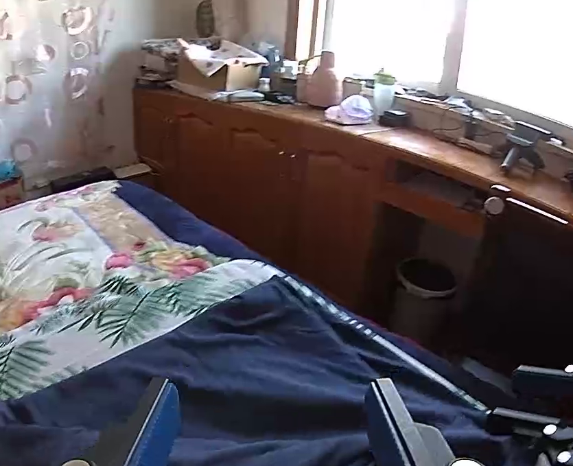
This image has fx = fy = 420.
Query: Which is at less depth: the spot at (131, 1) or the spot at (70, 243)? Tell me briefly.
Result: Closer: the spot at (70, 243)
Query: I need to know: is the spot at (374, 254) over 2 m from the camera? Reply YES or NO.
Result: NO
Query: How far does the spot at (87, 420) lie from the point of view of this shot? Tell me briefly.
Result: 0.28 m from the camera.
